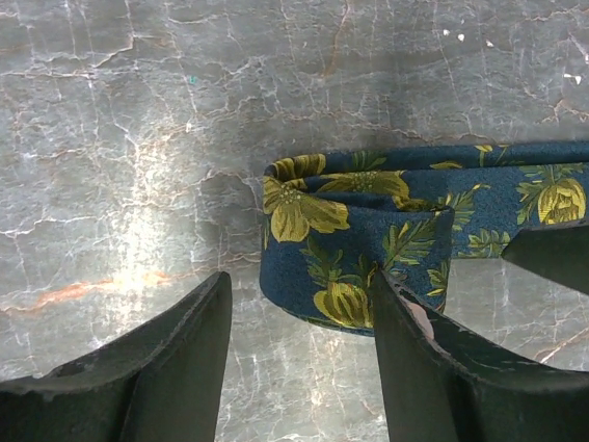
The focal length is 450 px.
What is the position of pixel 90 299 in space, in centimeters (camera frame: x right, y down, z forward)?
(-8.5, 3.3, 18.9)

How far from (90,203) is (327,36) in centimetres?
11.8

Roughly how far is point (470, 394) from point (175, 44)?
0.542 ft

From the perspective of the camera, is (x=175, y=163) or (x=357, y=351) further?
(x=357, y=351)

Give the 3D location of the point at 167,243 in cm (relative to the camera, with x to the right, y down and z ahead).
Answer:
(-5.3, 1.0, 19.0)

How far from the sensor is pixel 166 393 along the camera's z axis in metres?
0.078

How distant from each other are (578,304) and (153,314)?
0.678 ft

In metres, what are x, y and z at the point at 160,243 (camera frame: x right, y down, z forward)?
(-0.056, 0.010, 0.189)

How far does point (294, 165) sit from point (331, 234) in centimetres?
4.7

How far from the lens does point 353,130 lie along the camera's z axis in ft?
0.630

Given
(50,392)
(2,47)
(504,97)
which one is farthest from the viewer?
(504,97)

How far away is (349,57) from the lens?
0.612 ft

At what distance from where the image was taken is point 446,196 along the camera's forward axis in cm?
18.8

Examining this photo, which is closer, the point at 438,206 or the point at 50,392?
the point at 50,392

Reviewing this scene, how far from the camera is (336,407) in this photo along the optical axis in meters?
0.213

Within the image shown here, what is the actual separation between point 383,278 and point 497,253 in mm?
97

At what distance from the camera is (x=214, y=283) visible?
13.0 centimetres

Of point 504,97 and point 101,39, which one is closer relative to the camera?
point 101,39

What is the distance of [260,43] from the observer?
0.181 meters

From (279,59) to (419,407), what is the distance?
0.144m

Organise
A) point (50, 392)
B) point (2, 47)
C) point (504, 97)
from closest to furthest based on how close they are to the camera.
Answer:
point (50, 392), point (2, 47), point (504, 97)

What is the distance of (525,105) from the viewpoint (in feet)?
0.657

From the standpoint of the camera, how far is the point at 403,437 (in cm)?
10.0
